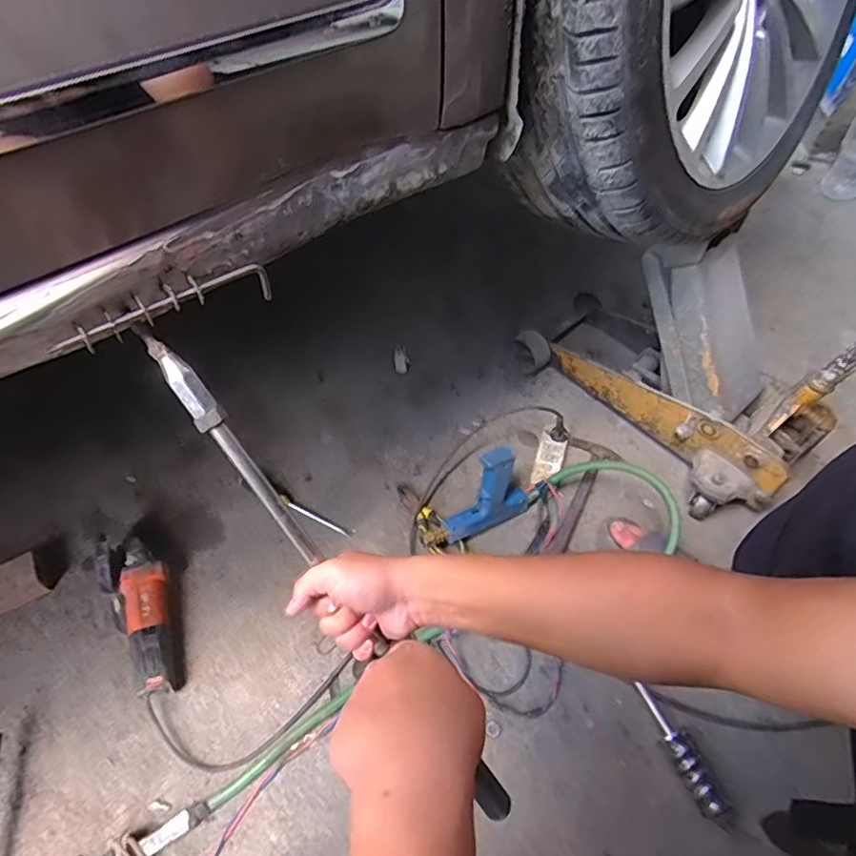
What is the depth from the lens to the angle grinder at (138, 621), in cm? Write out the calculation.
Opposite edges: (125, 539), (163, 689)
Actual size across the view ≈ 25.3 cm
Apparent size = √((163 - 125)² + (689 - 539)²) = 155 px
Focal length ≈ 540 px
Depth = focal length × actual size / apparent size = 540 × 25.3 / 155 = 88.1 cm
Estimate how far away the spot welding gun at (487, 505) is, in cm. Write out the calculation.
Opposite edges: (421, 541), (525, 491)
Actual size across the view ≈ 20.2 cm
Apparent size = √((525 - 421)² + (541 - 491)²) = 115 px
Depth = focal length × actual size / apparent size = 540 × 20.2 / 115 = 94.9 cm
